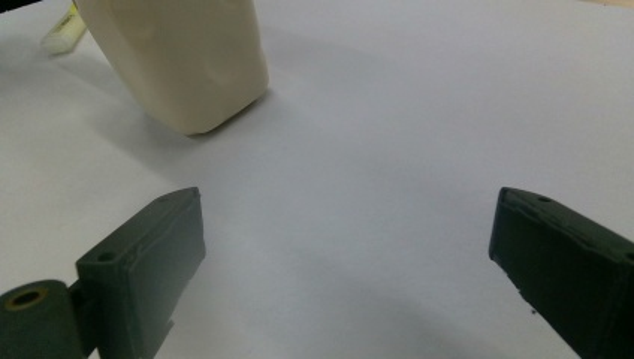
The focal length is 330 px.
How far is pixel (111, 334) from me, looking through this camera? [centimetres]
6.1 cm
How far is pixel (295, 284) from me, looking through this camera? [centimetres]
14.5 cm
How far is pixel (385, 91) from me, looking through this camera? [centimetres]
23.2 cm
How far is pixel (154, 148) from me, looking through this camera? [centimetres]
21.6 cm
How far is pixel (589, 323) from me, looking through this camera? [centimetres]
6.2 cm
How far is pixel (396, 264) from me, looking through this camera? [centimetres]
14.7 cm
